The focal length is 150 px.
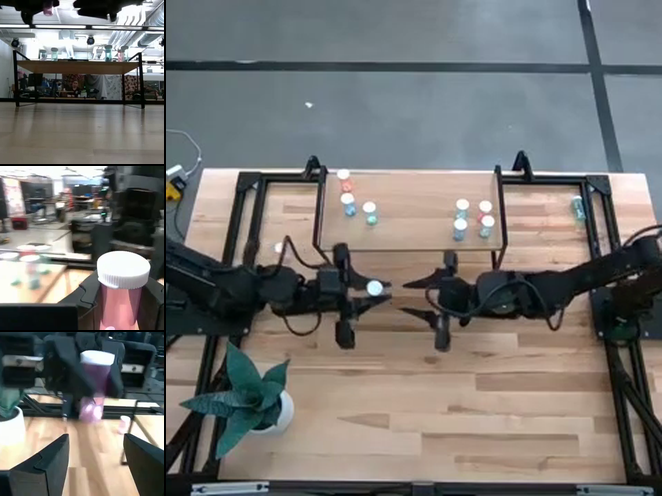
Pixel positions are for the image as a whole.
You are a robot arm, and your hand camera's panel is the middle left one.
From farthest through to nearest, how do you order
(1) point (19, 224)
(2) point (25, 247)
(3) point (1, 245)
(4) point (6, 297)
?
(1) point (19, 224)
(3) point (1, 245)
(2) point (25, 247)
(4) point (6, 297)

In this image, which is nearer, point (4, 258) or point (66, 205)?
point (4, 258)

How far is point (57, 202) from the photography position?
16.969 ft

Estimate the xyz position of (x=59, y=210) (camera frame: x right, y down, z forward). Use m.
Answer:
(-0.748, -1.289, 5.258)

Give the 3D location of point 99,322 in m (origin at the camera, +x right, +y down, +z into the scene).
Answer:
(0.010, 0.040, 0.079)

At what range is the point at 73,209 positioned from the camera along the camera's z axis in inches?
204.77

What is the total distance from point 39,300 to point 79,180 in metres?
5.229

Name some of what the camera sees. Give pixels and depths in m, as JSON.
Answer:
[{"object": "pink bottle", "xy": [121, 291], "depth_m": 0.073}]

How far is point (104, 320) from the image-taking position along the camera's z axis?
0.087m

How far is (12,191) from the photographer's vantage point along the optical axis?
15.980ft

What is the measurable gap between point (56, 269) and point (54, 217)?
5141mm

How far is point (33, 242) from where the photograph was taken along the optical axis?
360.1 cm

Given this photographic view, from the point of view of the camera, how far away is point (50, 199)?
513.5 cm

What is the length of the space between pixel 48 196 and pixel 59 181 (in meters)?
0.600

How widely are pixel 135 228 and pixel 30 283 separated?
8.80 inches

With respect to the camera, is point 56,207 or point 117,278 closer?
point 117,278

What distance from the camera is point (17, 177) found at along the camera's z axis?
487.4cm

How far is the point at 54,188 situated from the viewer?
16.612ft
